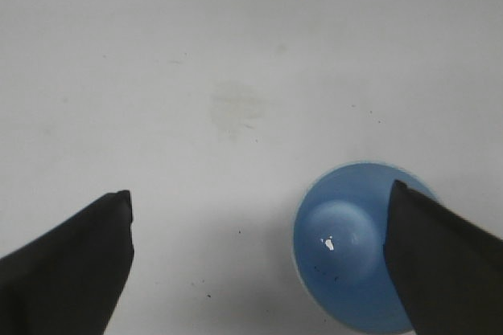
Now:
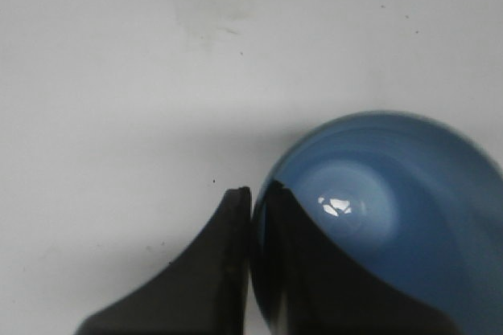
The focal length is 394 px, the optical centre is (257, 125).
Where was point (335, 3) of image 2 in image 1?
[319, 104]
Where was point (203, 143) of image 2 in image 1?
[231, 205]
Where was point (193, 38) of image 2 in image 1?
[223, 133]
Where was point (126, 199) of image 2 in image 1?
[178, 248]
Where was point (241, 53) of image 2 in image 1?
[256, 141]
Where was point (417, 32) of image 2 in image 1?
[378, 121]
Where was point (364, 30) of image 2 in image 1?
[341, 121]
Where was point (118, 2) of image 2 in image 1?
[173, 111]
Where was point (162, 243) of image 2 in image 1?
[204, 281]
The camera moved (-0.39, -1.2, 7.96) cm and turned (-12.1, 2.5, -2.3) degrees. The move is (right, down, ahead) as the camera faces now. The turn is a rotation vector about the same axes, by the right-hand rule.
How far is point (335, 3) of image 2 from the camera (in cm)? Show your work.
Same point in image 1: (319, 104)
Lens distortion: small
With the camera's turn undone = (319, 104) rotated by (12.1, -2.5, 2.3) degrees = (306, 21)
Shift in x = 306 - 335 = -29 px
Pixels from centre = 306 - 257 = 49 px
Depth = (focal length * move right - pixels from centre * move ahead) / shift = (394 * (-0.39) - 49 * 7.96) / (-29) = (-153.66 - 390.04) / (-29) = -543.7 / (-29) = 18.7 cm
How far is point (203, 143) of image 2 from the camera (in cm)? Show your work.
Same point in image 1: (231, 205)
Lens distortion: small
With the camera's turn undone = (231, 205) rotated by (12.1, -2.5, 2.3) degrees = (213, 119)
Shift in y = 119 - 143 = -24 px
Pixels from centre = 119 - 125 = -6 px
Depth = (focal length * move down - pixels from centre * move ahead) / shift = (394 * (-1.2) - (-6) * 7.96) / (-24) = (-472.8 - (-47.76)) / (-24) = -425.04 / (-24) = 17.7 cm
